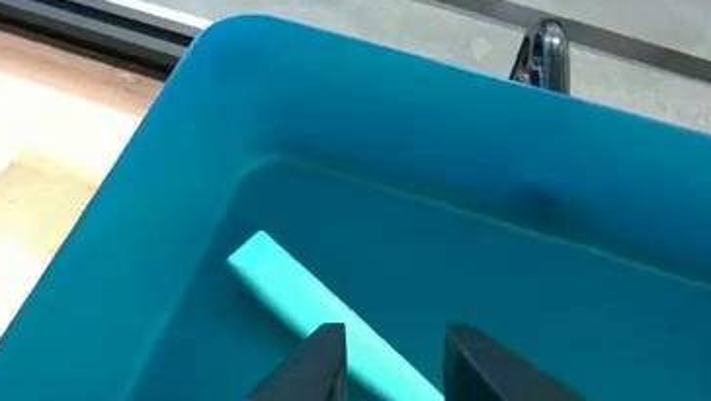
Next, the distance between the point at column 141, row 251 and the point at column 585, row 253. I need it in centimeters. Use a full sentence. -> Going straight from the point at column 141, row 251 to the point at column 585, row 253 covers 16.1 cm.
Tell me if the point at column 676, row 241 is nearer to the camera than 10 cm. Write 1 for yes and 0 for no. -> 0
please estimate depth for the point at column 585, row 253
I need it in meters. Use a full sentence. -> The camera is separated from the point at column 585, row 253 by 0.243 m.
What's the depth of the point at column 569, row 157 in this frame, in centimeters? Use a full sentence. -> From the lens, the point at column 569, row 157 is about 21.7 cm away.
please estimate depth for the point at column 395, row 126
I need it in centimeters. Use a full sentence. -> Seen from the camera, the point at column 395, row 126 lies at a depth of 23.3 cm.
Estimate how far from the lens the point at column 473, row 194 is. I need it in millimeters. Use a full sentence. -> From where the picture was taken, the point at column 473, row 194 is about 246 mm away.
